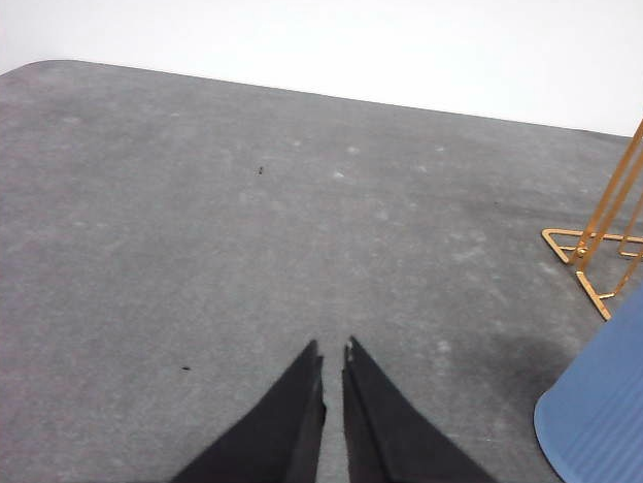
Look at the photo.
Which is further off, point <357, 158> or point <367, 293>?
Point <357, 158> is further away.
Distance of point <545, 330> from the lens?
Point <545, 330> sits about 31.2 cm away.
I'm trying to figure out if point <497, 341> or point <575, 399> is closer to the camera. Which?
Point <575, 399> is the nearer one.
What distance separates point <478, 61> from the camera?
I'd estimate 66.9 cm.
How far from point <497, 341> is point <367, 293>?
Roughly 8.9 cm in a straight line.
